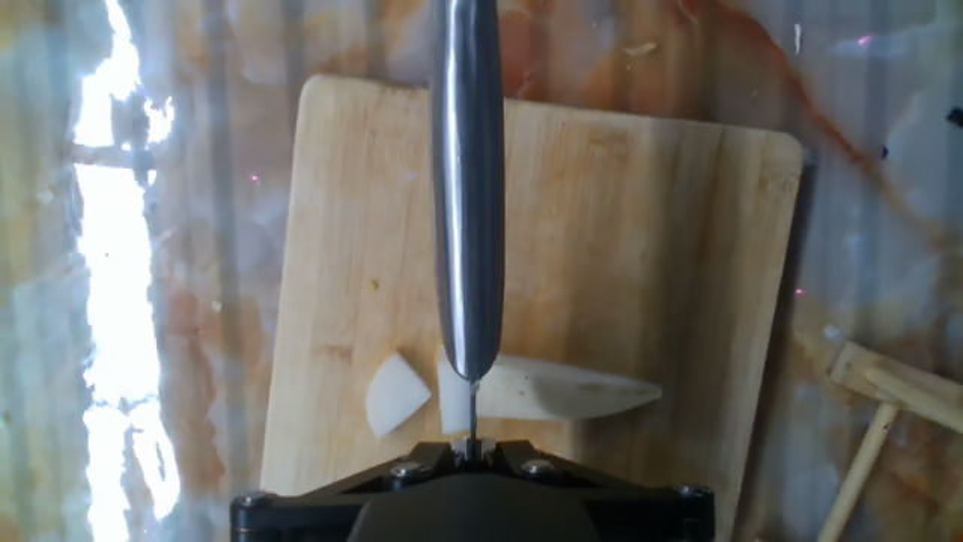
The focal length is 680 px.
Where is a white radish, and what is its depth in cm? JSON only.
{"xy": [565, 393], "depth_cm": 31.4}
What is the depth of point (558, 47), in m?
0.33
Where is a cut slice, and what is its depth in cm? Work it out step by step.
Location: (394, 395)
Endpoints: (367, 413), (415, 372)
Apparent size = √((415 − 367)² + (413 − 372)²) = 63 px
Real size ≈ 3.1 cm
Depth = focal length × real size / apparent size = 680 × 3.1 / 63 = 33.5 cm
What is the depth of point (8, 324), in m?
0.35
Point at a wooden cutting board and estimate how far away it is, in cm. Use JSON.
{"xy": [661, 240], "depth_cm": 31.9}
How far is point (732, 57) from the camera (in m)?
0.32
